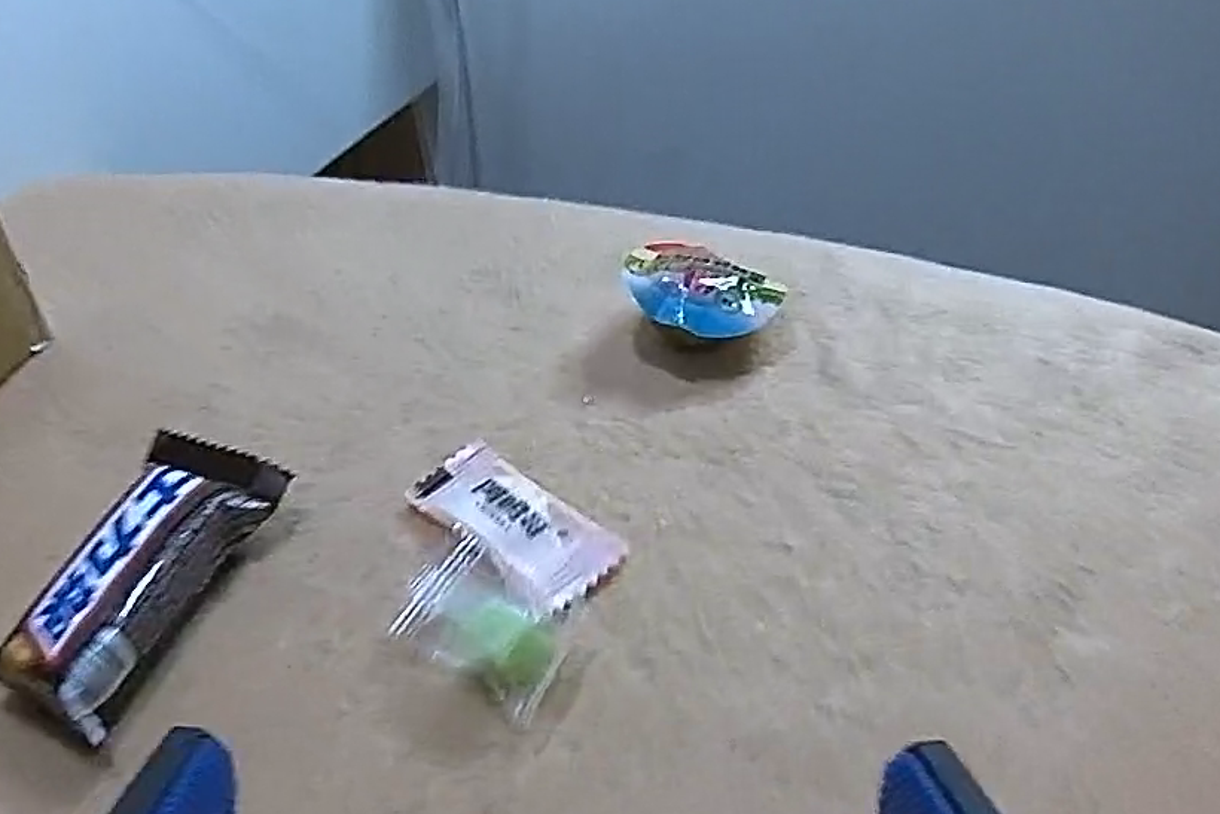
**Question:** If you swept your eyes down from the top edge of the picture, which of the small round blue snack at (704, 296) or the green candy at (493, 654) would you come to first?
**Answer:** The small round blue snack

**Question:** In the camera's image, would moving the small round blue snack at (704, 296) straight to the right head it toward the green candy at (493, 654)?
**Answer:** No

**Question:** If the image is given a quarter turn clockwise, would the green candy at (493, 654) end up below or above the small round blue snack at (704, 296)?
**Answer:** Above

